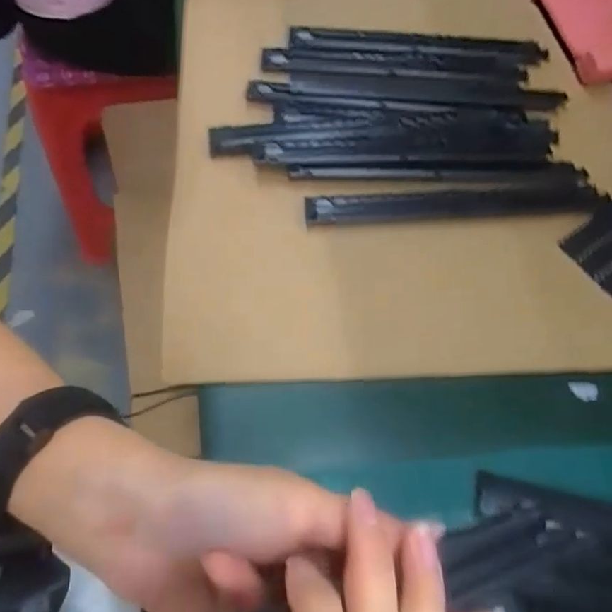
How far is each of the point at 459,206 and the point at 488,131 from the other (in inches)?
2.98

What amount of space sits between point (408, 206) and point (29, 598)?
33.5cm

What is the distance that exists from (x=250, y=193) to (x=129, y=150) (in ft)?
1.774

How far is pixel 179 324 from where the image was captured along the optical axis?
1.307ft

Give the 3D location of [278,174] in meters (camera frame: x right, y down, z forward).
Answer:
(-0.022, -0.103, 0.410)

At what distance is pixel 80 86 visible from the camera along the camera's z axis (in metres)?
0.819

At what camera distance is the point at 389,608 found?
0.493 feet

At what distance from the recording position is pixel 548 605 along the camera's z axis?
27.9 centimetres

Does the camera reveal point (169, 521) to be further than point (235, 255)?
No

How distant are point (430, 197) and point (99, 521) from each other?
12.72 inches

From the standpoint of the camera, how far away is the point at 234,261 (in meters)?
0.399

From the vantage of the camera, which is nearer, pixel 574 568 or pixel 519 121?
pixel 574 568

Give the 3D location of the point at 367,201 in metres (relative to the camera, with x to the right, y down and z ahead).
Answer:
(0.047, -0.081, 0.405)

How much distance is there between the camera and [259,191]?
40.7cm

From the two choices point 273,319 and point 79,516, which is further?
point 273,319

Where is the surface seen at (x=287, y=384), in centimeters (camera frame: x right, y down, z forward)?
(-1.2, 5.2, 34.5)

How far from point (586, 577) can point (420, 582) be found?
7.39 inches

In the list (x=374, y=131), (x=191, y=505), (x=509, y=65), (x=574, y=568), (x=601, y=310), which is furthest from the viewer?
(x=509, y=65)

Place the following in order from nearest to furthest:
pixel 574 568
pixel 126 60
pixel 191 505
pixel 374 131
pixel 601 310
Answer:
1. pixel 191 505
2. pixel 574 568
3. pixel 601 310
4. pixel 374 131
5. pixel 126 60

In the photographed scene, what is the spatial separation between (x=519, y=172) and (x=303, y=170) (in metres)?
0.173

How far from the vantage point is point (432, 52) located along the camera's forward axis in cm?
48.0

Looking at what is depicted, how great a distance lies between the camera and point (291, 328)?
0.413 meters

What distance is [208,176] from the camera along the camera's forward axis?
413 millimetres
